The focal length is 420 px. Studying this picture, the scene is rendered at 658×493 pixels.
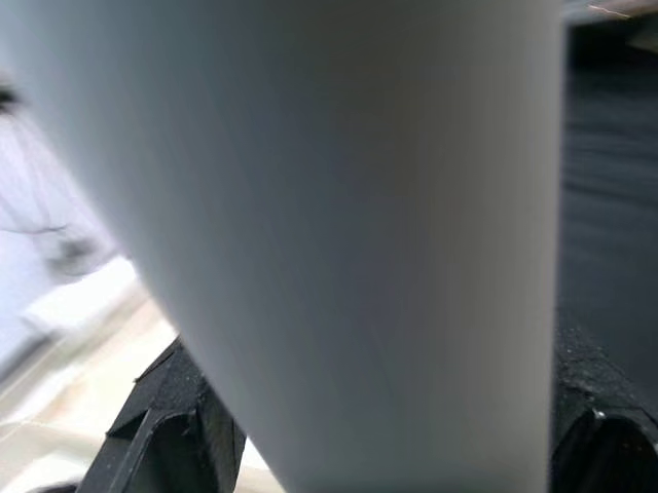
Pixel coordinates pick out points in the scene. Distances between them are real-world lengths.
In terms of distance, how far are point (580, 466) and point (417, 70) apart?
6.2 cm

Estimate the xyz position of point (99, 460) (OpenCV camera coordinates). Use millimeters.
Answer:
(-32, 31, 58)

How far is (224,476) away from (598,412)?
5.9 cm

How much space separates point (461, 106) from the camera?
0.04 meters

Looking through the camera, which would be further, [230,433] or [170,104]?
[230,433]

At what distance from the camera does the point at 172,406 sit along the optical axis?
0.207ft

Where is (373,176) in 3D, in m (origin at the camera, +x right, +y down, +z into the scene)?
(0.005, -0.007, 0.045)

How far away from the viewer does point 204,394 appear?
0.07 metres

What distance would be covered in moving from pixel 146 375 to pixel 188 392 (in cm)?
1.0

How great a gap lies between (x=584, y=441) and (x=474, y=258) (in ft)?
0.12

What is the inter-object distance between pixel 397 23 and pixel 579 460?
0.07m

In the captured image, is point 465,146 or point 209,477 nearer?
point 465,146

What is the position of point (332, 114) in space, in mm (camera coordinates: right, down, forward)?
(0, -13, 43)

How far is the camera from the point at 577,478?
2.47 inches

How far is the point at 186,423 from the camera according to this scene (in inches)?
2.46

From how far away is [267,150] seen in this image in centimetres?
4.6

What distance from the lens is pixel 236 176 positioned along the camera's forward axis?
0.05 meters

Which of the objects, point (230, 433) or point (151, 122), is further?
point (230, 433)

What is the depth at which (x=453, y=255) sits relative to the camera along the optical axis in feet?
0.16

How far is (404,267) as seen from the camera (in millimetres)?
49

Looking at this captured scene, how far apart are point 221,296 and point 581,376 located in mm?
55
